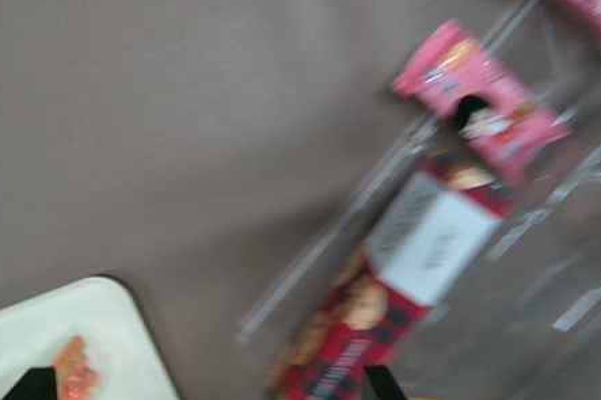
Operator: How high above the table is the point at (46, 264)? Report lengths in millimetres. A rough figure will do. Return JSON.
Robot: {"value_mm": 0}
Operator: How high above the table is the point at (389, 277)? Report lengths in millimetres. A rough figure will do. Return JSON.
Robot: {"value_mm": 112}
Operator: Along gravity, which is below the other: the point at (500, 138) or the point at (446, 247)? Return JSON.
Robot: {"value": "point at (500, 138)"}
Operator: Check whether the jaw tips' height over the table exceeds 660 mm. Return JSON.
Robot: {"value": false}
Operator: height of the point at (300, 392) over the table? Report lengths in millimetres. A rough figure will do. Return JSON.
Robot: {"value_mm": 111}
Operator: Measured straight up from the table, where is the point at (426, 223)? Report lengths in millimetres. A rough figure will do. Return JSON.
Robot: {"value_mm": 112}
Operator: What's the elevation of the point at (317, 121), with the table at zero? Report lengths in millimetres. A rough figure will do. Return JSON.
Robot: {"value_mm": 0}
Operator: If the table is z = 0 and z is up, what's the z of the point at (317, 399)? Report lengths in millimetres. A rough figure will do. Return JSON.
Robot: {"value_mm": 111}
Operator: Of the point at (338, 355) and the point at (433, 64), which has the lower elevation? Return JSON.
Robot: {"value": "point at (433, 64)"}
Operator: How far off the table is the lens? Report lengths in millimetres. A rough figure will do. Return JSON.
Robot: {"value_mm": 456}
